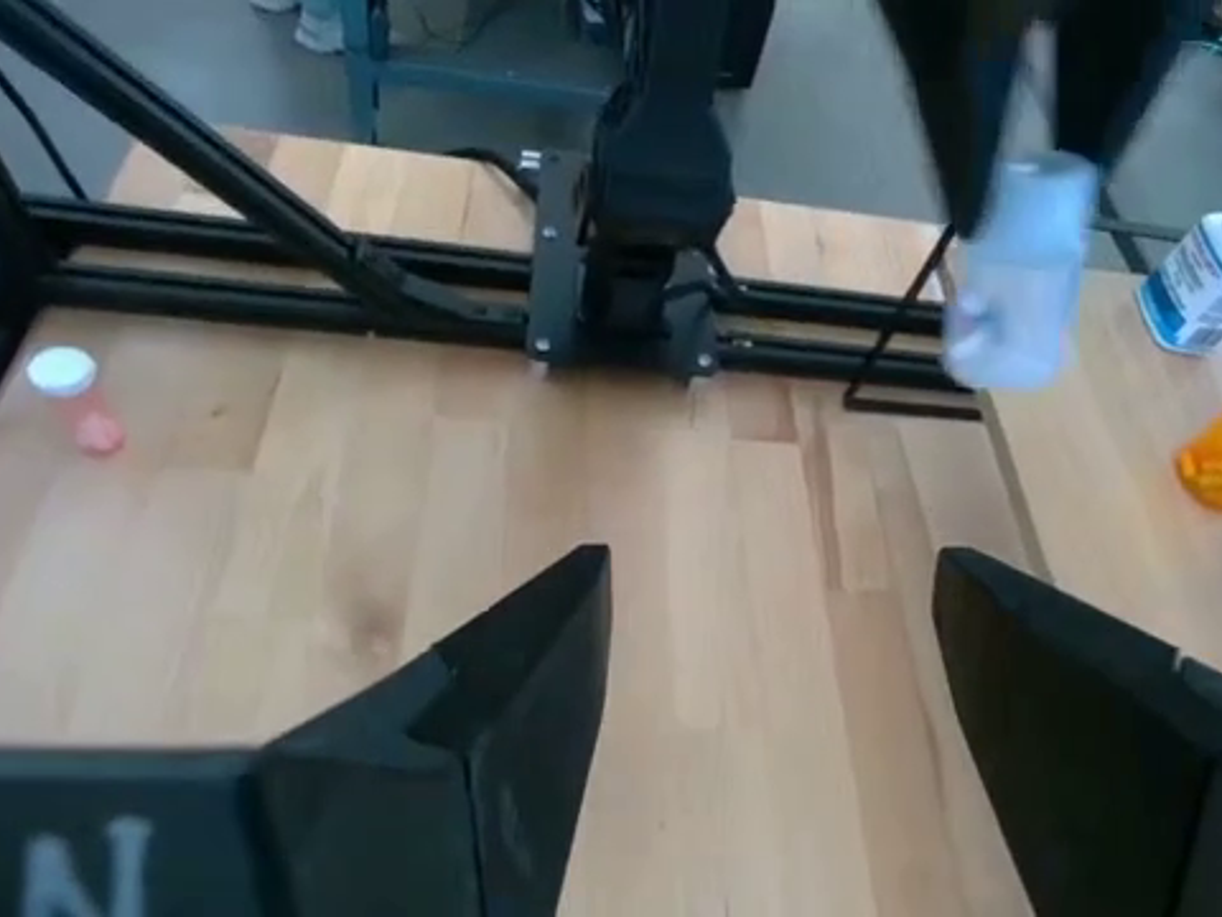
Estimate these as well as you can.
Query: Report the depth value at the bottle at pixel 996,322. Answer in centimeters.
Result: approx. 22.4 cm
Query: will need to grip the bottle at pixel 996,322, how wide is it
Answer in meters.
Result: approx. 0.031 m
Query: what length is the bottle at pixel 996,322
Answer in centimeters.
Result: approx. 6.2 cm
